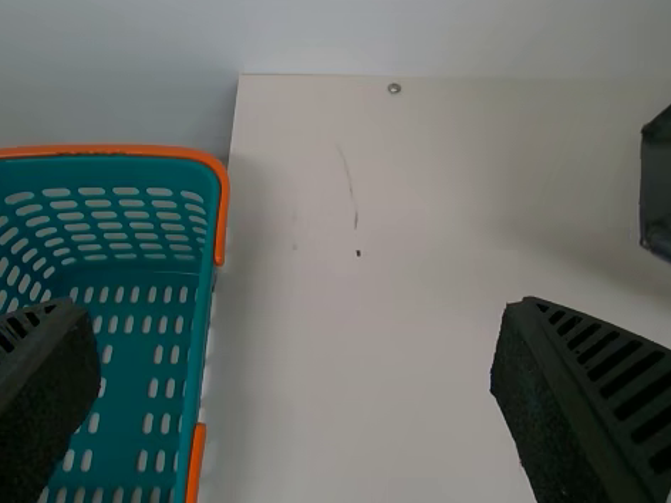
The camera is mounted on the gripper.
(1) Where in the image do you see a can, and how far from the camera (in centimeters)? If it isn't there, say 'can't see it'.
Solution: can't see it
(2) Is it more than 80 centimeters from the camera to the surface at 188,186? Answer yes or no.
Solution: no
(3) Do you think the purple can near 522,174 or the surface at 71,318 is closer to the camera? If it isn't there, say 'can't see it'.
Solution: can't see it
